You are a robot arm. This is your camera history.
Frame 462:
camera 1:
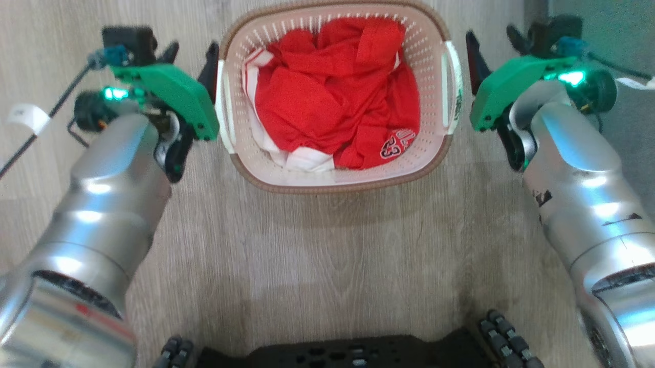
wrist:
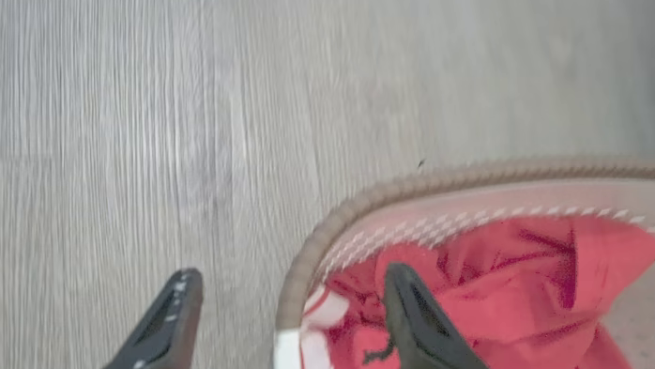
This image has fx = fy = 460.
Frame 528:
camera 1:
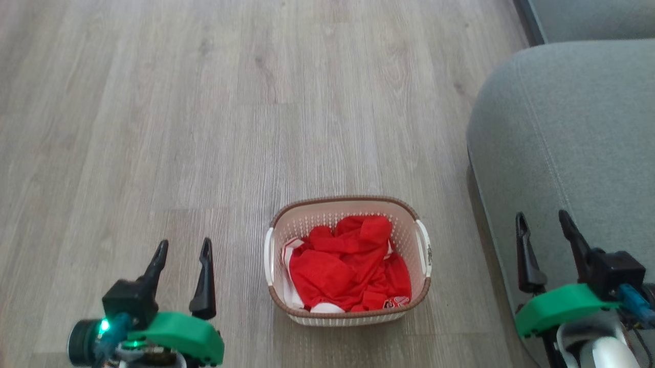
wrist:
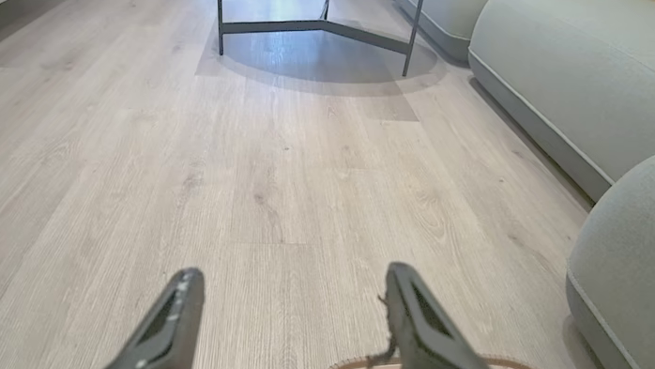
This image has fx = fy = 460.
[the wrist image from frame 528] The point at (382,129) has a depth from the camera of 1.382 m.
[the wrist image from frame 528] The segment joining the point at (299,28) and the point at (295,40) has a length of 0.186 m.
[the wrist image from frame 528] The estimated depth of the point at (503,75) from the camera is 1.510 m.
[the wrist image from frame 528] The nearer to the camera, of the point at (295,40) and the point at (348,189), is the point at (348,189).
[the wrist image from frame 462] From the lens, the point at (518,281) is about 0.287 m away.
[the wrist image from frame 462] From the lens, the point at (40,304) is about 0.278 m away.
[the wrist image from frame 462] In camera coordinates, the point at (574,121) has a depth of 0.451 m.
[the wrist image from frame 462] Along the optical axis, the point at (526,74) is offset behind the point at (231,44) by 0.079 m.
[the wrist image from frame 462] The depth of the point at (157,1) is 0.364 m.
